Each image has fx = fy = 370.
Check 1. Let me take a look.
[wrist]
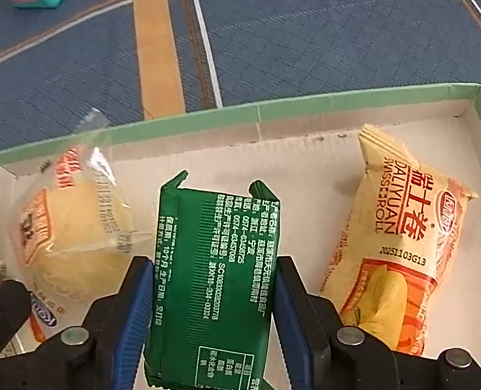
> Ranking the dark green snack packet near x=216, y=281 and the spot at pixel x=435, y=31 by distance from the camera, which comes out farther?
The spot at pixel x=435, y=31 is the farther one.
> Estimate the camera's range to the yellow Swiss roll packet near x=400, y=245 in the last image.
Somewhere near 5.1 in.
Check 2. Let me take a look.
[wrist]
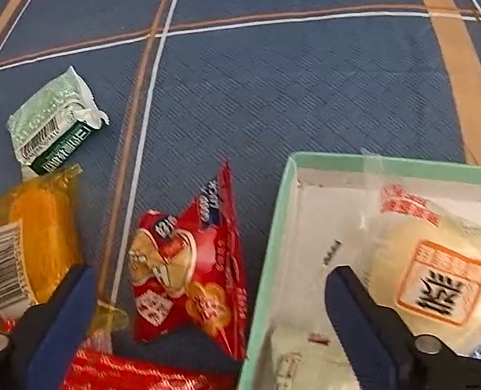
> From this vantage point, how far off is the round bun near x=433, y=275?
4.5 in or so.
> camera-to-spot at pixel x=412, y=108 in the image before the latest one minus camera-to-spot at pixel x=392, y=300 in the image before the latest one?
Depth difference is 2.0 in.
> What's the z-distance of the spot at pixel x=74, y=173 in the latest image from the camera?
8.5 in, roughly.
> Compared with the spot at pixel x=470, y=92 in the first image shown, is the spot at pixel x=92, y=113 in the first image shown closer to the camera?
No.
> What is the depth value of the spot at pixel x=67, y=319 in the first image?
The spot at pixel x=67, y=319 in the first image sits about 5.6 in away.
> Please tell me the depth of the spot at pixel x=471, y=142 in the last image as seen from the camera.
Close to 7.1 in.
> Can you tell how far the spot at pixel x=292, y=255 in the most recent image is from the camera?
I'd estimate 7.0 in.
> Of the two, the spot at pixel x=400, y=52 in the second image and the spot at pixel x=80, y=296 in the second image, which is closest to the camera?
Closer: the spot at pixel x=80, y=296 in the second image
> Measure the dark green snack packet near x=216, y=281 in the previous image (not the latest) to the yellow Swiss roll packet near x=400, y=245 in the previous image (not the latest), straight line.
About 2.8 in apart.
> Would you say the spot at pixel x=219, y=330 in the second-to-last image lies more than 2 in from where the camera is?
Yes.
